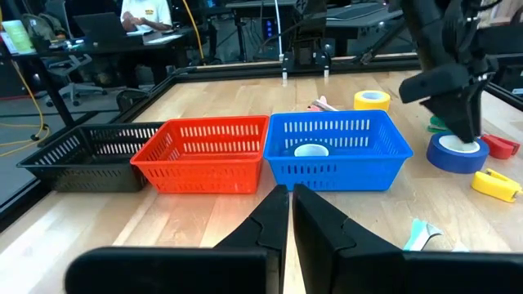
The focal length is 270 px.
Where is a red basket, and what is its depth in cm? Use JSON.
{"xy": [202, 148], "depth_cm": 40.3}
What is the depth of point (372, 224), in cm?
26.8
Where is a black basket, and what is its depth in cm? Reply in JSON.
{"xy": [104, 168], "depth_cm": 31.2}
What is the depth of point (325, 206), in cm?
8.3
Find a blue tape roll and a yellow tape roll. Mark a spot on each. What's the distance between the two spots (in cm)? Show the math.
Blue tape roll: pixel (456, 162), depth: about 32.0 cm
Yellow tape roll: pixel (369, 99), depth: about 44.4 cm
Difference in the image plane: about 11.6 cm
Depth difference = 44.4 - 32.0 = 12.4 cm
Distance = sqrt(difference in the image plane^2 + depth difference^2) = sqrt(11.6^2 + 12.4^2) = 17.0 cm
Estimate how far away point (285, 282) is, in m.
0.224
